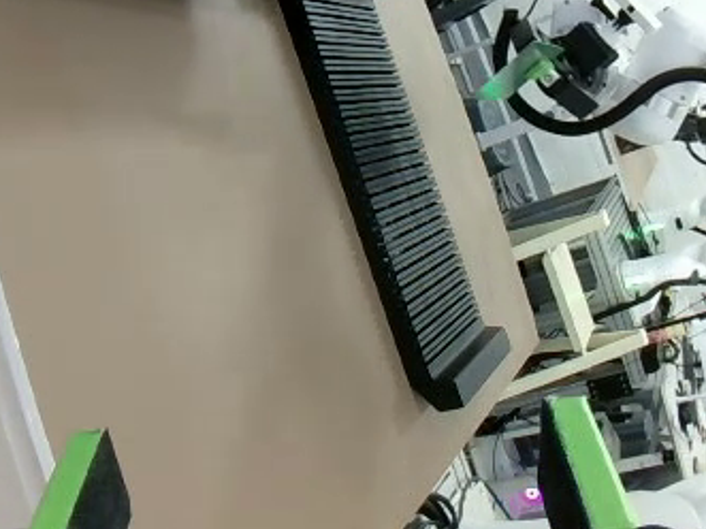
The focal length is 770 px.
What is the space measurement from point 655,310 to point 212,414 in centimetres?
262.9

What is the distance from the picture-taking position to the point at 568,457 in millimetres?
124

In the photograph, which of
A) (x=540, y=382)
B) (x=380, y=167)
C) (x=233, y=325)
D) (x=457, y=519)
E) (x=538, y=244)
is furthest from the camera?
(x=540, y=382)

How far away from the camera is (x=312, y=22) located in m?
0.734

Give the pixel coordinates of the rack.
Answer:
[391, 193]

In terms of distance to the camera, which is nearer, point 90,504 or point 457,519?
point 90,504

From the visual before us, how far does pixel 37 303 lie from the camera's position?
404 mm

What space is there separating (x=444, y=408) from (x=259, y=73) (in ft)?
1.218

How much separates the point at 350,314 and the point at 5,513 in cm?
43.0

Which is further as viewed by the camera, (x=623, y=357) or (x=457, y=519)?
(x=623, y=357)

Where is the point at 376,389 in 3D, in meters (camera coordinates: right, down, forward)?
(0.022, 0.114, 0.699)

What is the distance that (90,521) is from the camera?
11.9 cm

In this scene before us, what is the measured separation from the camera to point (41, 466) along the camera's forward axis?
0.274 m

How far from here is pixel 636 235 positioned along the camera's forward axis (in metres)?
2.942

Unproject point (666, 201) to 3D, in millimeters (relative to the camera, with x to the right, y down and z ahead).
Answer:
(1418, -267, 3293)

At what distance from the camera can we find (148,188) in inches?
19.88

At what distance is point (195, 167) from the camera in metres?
0.556

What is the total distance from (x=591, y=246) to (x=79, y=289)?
2539mm
